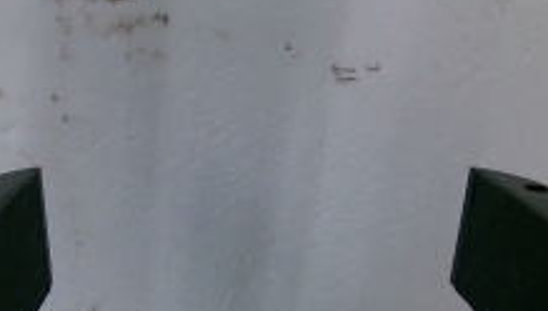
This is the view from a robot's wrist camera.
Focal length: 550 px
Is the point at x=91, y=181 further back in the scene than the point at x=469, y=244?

Yes.

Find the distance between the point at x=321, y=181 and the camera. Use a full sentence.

Seen from the camera, the point at x=321, y=181 lies at a depth of 20.7 centimeters.

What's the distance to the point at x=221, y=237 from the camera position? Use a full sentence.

The point at x=221, y=237 appears at a camera distance of 21.1 centimeters.

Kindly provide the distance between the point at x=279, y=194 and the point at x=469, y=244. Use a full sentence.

In the real scene, the point at x=279, y=194 and the point at x=469, y=244 are separated by 10.3 centimeters, point to point.

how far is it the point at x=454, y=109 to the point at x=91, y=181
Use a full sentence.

From the point at x=454, y=109 to the point at x=91, y=181 it is 13.5 centimeters.

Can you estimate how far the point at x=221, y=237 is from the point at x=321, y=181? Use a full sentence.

Between the point at x=321, y=181 and the point at x=221, y=237, the distance is 4.4 centimeters.

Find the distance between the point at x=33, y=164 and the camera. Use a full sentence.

The range from the camera to the point at x=33, y=164 is 19.9 centimeters.

